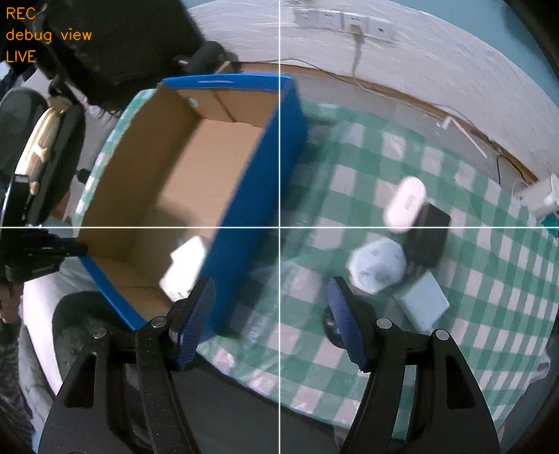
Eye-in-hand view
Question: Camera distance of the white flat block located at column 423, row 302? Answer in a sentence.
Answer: I'd estimate 19.1cm.

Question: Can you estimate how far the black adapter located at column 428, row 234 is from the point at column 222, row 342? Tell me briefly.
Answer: About 28.7cm.

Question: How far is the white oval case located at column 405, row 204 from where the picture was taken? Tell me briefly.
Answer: Looks like 21.5cm.

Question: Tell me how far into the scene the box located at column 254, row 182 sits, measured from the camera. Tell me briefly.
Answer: 19.9cm from the camera.

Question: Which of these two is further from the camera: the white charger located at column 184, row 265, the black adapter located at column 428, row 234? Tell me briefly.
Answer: the white charger

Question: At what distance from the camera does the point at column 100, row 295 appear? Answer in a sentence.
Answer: It's about 27.3cm away.

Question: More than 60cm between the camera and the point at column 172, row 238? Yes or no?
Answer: No

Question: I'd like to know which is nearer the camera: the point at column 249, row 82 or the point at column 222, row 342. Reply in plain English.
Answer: The point at column 249, row 82, by the look of it.

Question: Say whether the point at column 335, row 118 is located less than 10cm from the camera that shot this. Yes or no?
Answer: No

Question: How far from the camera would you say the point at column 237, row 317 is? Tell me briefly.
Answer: 25.7cm or so.

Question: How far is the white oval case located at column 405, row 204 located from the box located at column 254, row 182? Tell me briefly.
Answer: Roughly 17.3cm.

